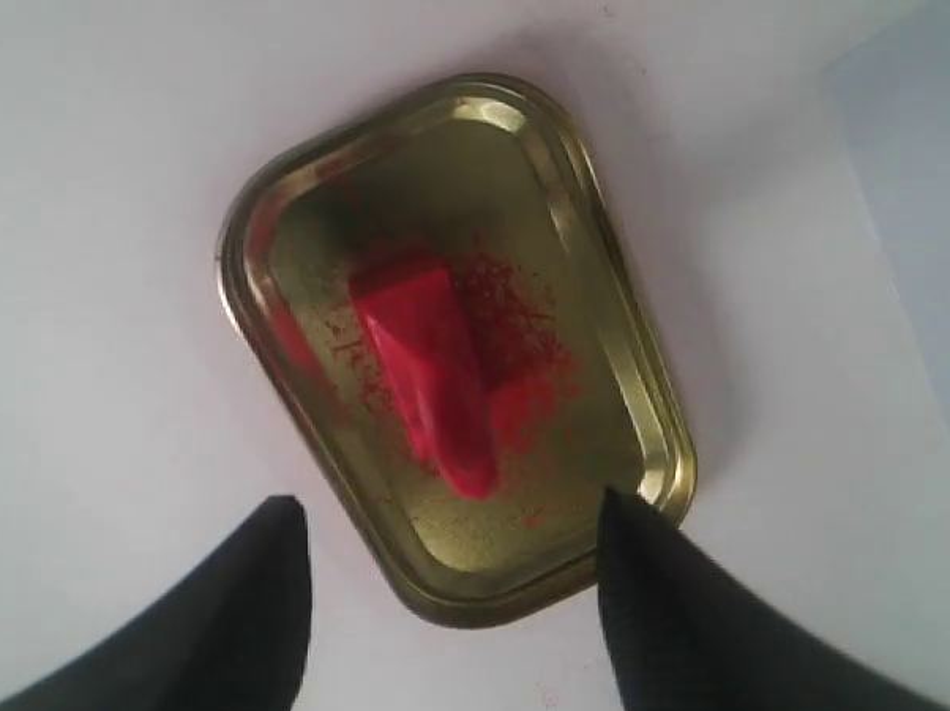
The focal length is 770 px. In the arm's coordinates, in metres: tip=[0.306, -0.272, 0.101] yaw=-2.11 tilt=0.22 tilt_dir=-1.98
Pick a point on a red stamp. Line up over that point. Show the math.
Red stamp: at (425, 375)
Where the gripper would land: (399, 420)
Offset right in the image ≈ 0.003 m
Offset up in the image ≈ 0.016 m
Image right, in the arm's axes = (cos(yaw), sin(yaw)) = (cos(-2.11), sin(-2.11)) = (-0.513, -0.858)
Image up, in the arm's axes = (-sin(yaw), cos(yaw)) = (0.858, -0.513)
Move = offset right · image right + offset up · image up = 0.003 · (-0.513, -0.858) + 0.016 · (0.858, -0.513) = (0.012, -0.011) m
Goal = tip + move = (0.306, -0.272) + (0.012, -0.011) = (0.318, -0.283) m
Distance to move = √(0.012² + (-0.011)²) = 0.016 m
Lined up to begin with (within 0.02 m)? 0.016 < 0.02, so yes
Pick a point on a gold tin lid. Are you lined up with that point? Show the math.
Gold tin lid: at (602, 300)
Where the gripper would land: (399, 420)
Offset right in the image ≈ 0.053 m
Offset up in the image ≈ 0.019 m
Image right, in the arm's axes = (cos(yaw), sin(yaw)) = (cos(-2.11), sin(-2.11)) = (-0.513, -0.858)
Image up, in the arm's axes = (-sin(yaw), cos(yaw)) = (0.858, -0.513)
Move = offset right · image right + offset up · image up = 0.053 · (-0.513, -0.858) + 0.019 · (0.858, -0.513) = (-0.011, -0.055) m
Goal = tip + move = (0.306, -0.272) + (-0.011, -0.055) = (0.295, -0.327) m
Distance to move = √((-0.011)² + (-0.055)²) = 0.056 m
Lined up (within 0.02 m)? 0.056 ≥ 0.02, so no
